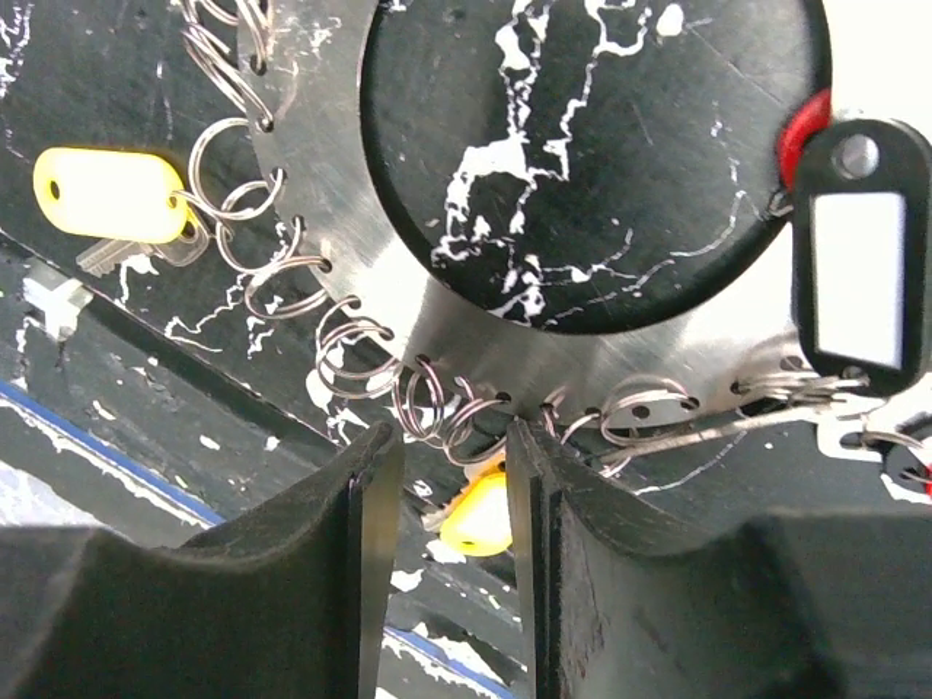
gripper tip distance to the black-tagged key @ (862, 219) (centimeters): 10.1
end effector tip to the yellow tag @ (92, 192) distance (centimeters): 11.1
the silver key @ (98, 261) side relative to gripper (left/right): left
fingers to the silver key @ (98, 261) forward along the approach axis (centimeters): 4.8
